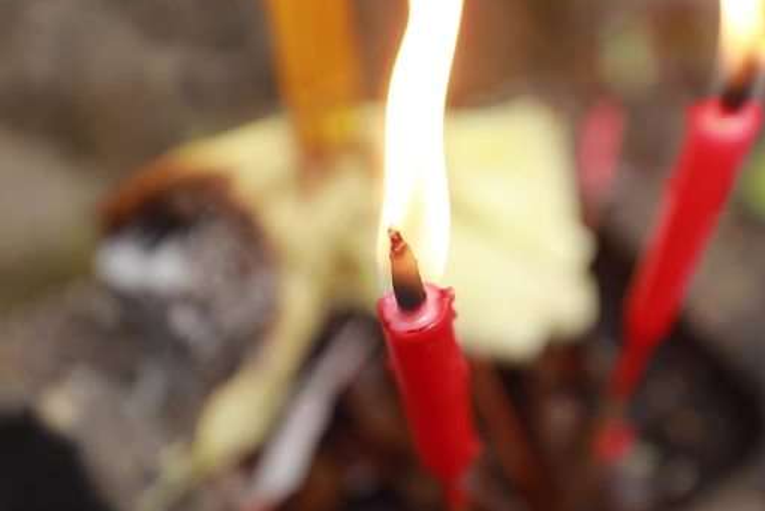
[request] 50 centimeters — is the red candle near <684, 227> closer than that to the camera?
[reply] Yes.
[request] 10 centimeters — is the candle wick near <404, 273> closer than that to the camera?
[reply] No.
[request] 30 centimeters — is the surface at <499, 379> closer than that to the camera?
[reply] No.
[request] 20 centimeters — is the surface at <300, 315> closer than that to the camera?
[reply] No.
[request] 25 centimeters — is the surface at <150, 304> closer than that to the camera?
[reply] No.
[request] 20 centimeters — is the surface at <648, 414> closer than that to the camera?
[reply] No.
